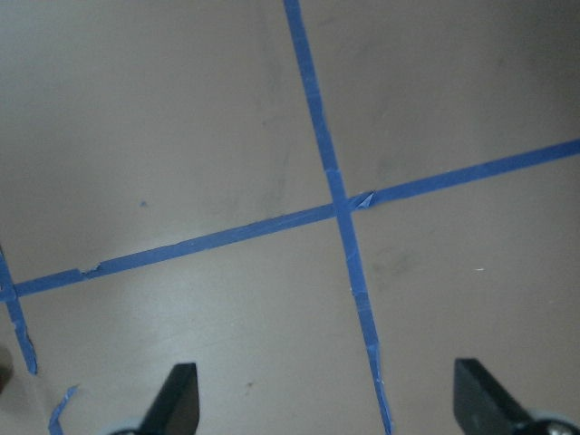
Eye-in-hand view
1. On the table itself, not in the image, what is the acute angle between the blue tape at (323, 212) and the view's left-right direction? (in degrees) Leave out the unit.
14
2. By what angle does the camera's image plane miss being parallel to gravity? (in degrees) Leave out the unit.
84
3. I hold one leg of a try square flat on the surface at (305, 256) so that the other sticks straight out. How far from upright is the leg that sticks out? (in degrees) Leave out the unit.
0
